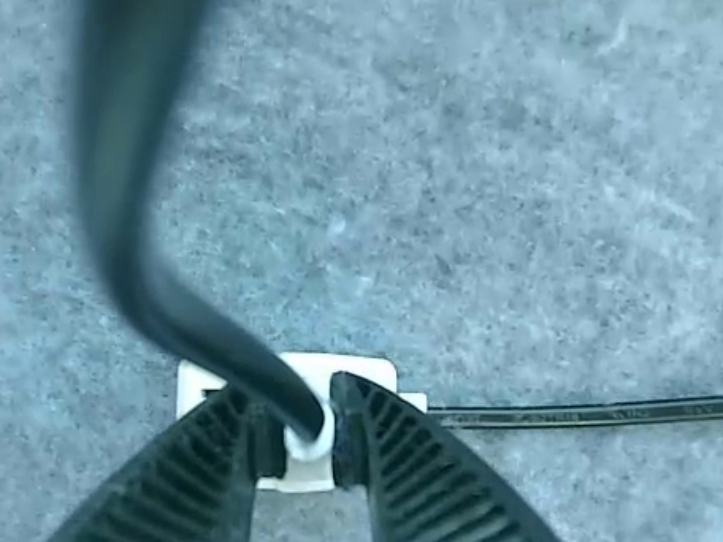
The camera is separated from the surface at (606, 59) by 17.5 cm.
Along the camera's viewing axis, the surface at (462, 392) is 17.4 cm out.
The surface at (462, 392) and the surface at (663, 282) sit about 5.5 cm from each other.
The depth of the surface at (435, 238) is 17.6 cm.
